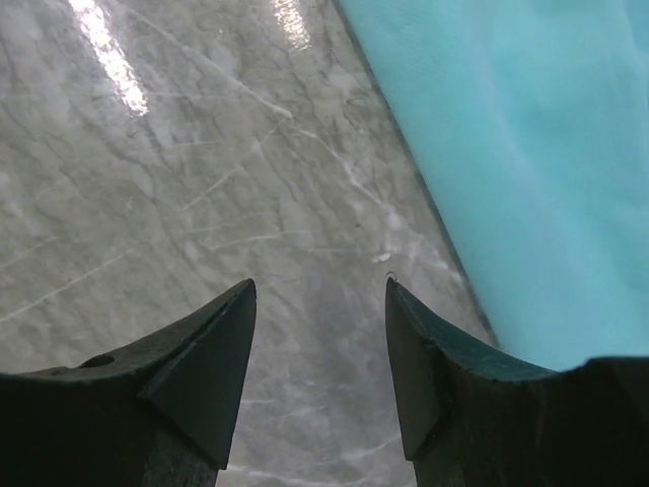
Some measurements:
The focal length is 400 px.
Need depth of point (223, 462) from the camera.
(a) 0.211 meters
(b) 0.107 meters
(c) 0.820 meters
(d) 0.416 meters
(b)
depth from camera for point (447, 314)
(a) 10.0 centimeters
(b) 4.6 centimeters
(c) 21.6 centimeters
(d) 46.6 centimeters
(c)
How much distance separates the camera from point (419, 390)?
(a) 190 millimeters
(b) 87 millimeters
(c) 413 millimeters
(b)
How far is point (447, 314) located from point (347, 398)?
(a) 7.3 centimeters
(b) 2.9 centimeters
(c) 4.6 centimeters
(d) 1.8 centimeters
(a)
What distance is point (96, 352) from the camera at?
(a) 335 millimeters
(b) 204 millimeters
(b)
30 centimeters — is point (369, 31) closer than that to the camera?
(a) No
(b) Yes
(b)
